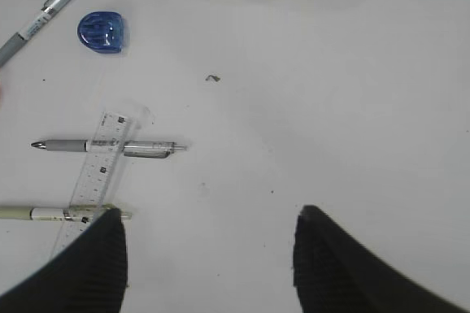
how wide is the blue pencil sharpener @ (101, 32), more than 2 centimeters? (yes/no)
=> yes
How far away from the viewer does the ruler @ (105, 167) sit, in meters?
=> Roughly 0.377 meters.
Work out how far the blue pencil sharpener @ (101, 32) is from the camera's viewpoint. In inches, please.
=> That's 14.8 inches.
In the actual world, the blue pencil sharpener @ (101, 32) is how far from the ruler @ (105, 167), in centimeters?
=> Somewhere around 12.6 centimeters.
